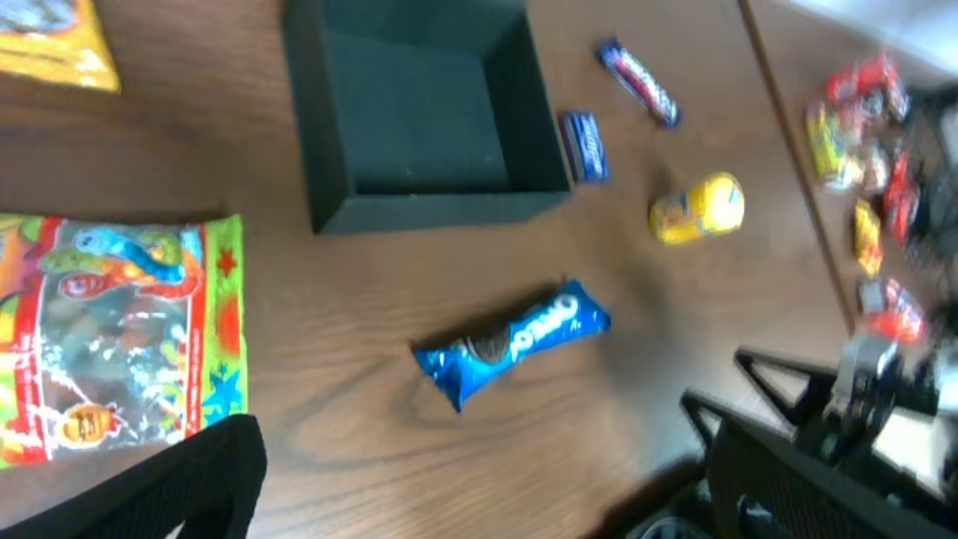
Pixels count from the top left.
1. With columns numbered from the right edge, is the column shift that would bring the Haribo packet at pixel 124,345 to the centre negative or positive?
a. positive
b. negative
b
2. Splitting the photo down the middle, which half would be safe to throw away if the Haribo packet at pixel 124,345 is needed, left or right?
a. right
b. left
a
